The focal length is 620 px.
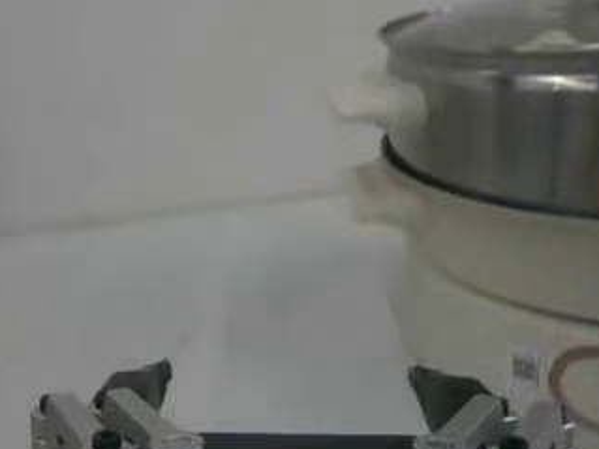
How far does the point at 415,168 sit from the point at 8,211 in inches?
21.86

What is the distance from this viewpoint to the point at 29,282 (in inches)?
23.40

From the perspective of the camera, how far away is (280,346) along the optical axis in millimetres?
466

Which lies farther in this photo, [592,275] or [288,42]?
[288,42]

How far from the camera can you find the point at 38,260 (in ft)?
2.108

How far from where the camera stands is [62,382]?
45.1 cm

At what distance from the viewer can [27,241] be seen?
2.254ft

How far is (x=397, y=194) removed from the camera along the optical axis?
35.1 centimetres

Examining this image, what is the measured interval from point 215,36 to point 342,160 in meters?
0.201

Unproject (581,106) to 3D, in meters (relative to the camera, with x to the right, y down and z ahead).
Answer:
(0.114, -0.048, 0.256)

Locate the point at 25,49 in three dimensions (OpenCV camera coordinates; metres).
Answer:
(-0.297, -0.188, 0.651)

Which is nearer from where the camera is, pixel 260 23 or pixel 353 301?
pixel 353 301

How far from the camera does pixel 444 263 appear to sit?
13.69 inches

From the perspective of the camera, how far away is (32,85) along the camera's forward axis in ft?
2.184

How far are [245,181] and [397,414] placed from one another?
15.62 inches

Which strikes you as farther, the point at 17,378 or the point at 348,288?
the point at 348,288

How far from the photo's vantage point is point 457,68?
289 millimetres

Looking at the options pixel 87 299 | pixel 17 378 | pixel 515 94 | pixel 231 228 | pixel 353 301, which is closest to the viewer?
pixel 515 94

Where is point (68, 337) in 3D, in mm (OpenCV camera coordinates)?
(-190, 92, 497)

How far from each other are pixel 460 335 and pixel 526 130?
133mm

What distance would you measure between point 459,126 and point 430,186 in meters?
0.038

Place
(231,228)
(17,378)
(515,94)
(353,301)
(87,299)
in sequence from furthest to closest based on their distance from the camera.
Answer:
1. (231,228)
2. (87,299)
3. (353,301)
4. (17,378)
5. (515,94)

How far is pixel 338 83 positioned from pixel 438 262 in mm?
390
